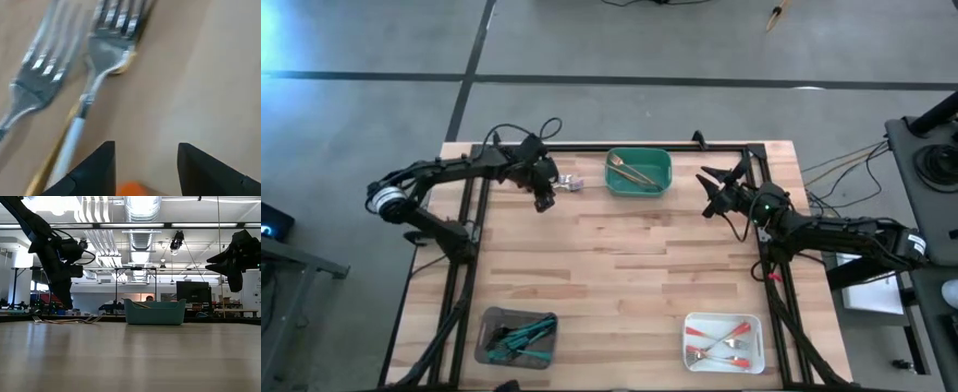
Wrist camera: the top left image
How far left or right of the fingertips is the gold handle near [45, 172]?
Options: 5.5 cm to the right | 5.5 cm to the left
5.5 cm to the left
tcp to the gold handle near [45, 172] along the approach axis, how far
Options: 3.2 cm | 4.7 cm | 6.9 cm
3.2 cm
